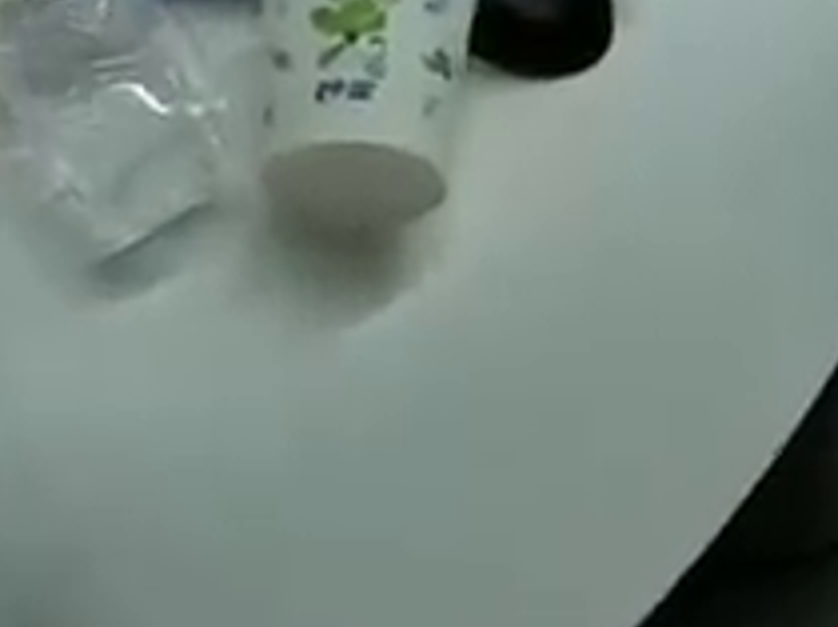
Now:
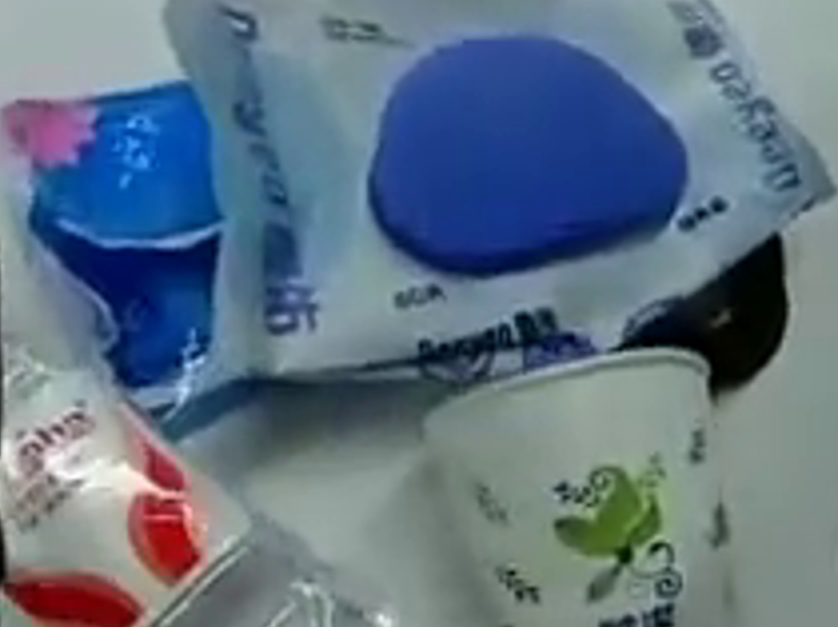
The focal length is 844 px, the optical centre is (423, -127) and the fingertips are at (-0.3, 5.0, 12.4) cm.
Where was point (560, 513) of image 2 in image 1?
[317, 4]
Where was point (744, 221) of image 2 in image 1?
out of view
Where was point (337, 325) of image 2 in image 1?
out of view
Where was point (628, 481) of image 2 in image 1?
out of view
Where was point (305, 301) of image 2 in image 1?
out of view
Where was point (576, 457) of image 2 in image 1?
out of view
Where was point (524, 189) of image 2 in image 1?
out of view
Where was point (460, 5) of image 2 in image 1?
out of view
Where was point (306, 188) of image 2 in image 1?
out of view
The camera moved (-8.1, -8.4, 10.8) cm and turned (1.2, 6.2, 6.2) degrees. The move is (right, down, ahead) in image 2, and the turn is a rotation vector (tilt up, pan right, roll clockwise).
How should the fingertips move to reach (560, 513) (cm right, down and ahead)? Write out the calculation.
Match in image 1: (317, 4)
Lens distortion: too large to triangulate
Depth by eye ≈ 13.6 cm
Right of the camera ≈ 2.8 cm
Down from the camera ≈ 13.3 cm
Offset = (right, down, depth) - fingertips = (2.8, 13.3, 13.6) - (-0.3, 5.0, 12.4) = (3.1, 8.3, 1.2) cm
Between the fingers? no
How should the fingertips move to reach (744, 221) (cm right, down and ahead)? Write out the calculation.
Match in image 1: out of view, so can't triangulate
Depth by eye ≈ 24.8 cm
Right of the camera ≈ 10.6 cm
Down from the camera ≈ 11.5 cm
Offset = (right, down, depth) - fingertips = (10.6, 11.5, 24.8) - (-0.3, 5.0, 12.4) = (10.9, 6.5, 12.4) cm
Between the fingers? no
